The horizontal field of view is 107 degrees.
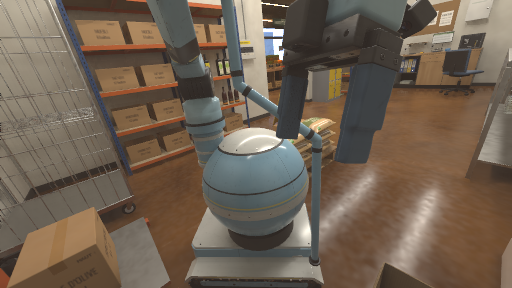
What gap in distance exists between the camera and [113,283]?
2.969ft

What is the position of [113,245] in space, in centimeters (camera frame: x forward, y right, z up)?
(113.5, -85.0, -60.5)

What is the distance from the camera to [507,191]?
139.9 cm

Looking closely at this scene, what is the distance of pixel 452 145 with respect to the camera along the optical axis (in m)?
2.10

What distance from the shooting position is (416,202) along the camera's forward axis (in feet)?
4.57

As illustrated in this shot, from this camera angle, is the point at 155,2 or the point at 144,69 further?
the point at 144,69

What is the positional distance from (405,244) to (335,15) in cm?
142.7

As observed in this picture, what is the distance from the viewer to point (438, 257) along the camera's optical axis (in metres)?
1.02

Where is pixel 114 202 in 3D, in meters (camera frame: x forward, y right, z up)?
(1.503, -1.117, -0.462)

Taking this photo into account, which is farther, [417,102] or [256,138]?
[417,102]

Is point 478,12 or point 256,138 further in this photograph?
point 478,12

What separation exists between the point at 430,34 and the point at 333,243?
6550mm

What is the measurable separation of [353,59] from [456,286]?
1.33 m

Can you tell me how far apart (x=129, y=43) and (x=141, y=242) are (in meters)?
2.10

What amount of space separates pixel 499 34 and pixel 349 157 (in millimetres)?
7042

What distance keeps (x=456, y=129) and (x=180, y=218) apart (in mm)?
3435

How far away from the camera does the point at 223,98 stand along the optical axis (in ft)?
9.41

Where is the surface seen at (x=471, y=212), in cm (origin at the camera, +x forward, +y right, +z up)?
(126.2, 142.8, -45.4)

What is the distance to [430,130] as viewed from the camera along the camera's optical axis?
99.67 inches

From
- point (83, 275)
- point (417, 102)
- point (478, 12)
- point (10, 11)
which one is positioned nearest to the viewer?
point (83, 275)

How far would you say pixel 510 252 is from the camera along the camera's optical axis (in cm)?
88.9

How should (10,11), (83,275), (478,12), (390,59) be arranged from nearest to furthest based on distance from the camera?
(390,59)
(83,275)
(10,11)
(478,12)

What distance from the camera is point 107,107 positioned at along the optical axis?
7.567 ft
